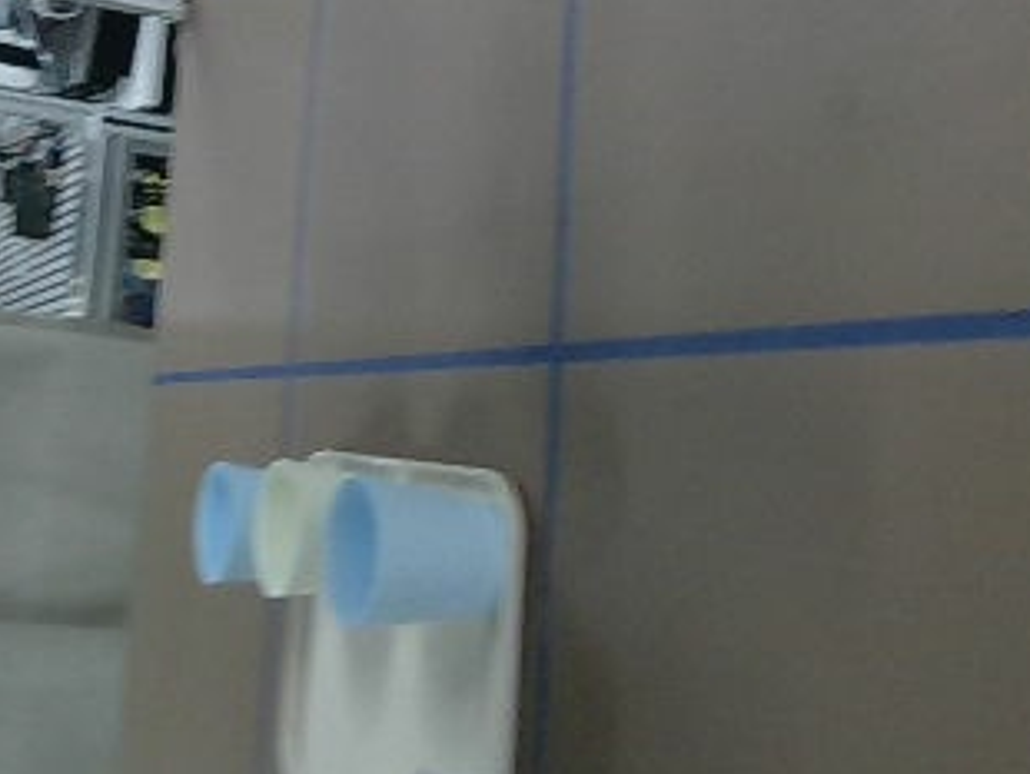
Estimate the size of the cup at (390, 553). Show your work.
Real size ≈ 9.6 cm
Opposite edges: (327, 553), (506, 553)
Size in pixels = 506 - 327 = 179 px
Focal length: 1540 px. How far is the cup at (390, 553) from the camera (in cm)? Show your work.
Distance = focal length · real size / size in pixels = 1540 · 9.6 / 179 = 82.6 cm
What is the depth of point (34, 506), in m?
1.995
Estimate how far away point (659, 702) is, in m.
0.659
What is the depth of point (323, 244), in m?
1.112
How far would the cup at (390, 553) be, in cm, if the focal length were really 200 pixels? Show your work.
Distance = focal length · real size / size in pixels = 200 · 9.6 / 179 = 10.7 cm
